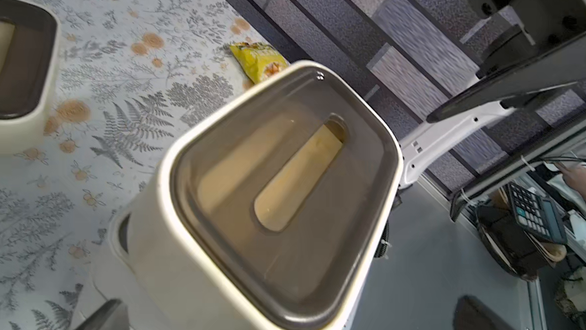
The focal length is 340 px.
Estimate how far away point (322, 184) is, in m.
0.204
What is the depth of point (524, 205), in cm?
80.2
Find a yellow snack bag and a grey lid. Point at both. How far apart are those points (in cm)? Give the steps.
Yellow snack bag: pixel (260, 60), depth ≈ 71.0 cm
Grey lid: pixel (283, 178), depth ≈ 19.0 cm
Difference across the image ≈ 16.1 cm
Depth difference = 71.0 - 19.0 = 52.0 cm
Distance = sqrt(difference across the image^2 + depth difference^2) = sqrt(16.1^2 + 52.0^2) = 54.4 cm
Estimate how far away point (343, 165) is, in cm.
22.6
